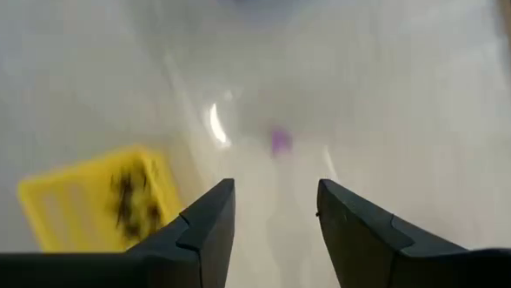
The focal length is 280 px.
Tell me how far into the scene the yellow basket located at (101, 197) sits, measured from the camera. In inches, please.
11 in
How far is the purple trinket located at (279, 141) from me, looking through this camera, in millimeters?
258 mm
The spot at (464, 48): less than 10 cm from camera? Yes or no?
no
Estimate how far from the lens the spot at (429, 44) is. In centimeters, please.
24 cm
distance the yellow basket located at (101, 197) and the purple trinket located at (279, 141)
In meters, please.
0.18 m
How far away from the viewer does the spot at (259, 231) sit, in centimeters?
27 cm
